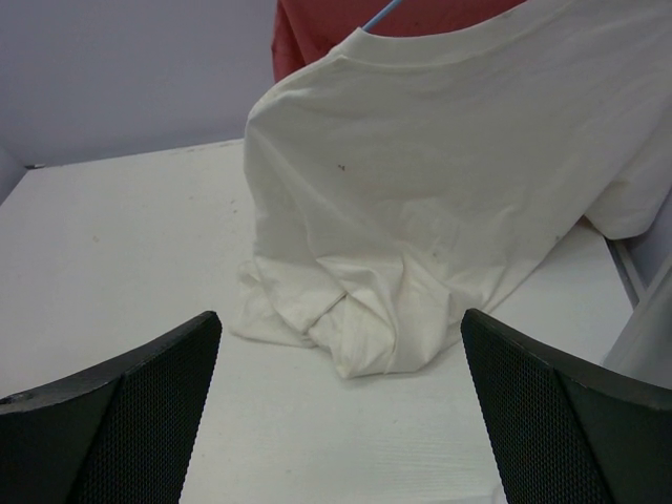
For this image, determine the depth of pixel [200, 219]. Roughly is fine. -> about 71 centimeters
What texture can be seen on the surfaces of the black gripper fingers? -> Fine parallel ridges
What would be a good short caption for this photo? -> A gripper's two dark fingers reach toward a white cloth hanging down onto a pale surface.
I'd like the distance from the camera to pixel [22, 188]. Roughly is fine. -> about 89 centimeters
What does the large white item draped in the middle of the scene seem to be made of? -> Soft fabric
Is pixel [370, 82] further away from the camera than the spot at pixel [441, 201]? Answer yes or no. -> no
